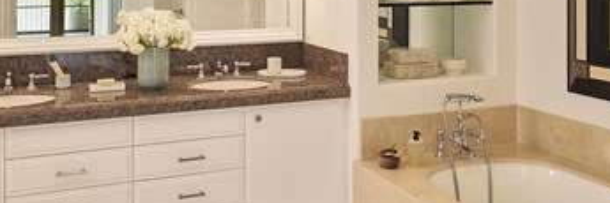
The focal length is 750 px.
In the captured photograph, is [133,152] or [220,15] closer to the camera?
[133,152]

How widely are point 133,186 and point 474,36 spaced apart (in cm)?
172

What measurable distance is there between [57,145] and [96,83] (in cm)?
46

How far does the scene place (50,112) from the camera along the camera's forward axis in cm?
266

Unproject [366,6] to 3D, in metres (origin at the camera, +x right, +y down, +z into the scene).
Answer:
(0.25, -0.39, 3.09)

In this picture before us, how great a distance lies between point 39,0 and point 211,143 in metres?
1.00

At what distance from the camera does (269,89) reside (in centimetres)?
310

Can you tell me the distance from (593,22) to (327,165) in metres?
1.21

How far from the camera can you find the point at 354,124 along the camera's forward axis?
3.17 m

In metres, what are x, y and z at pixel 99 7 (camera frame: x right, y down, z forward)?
(-0.91, -0.41, 3.29)

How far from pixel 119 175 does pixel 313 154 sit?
825 mm

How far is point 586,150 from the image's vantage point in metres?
3.09

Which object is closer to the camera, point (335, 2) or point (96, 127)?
point (96, 127)

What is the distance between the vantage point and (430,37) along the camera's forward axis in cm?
368

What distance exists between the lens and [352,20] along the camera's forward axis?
312 centimetres

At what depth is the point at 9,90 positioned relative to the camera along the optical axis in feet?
10.1

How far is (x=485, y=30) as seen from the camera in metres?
3.45

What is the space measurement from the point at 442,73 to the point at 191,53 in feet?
3.83

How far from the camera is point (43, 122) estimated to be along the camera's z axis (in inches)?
105

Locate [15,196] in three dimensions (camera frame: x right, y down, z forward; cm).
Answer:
(-104, 34, 267)

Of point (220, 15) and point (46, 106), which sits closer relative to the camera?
point (46, 106)
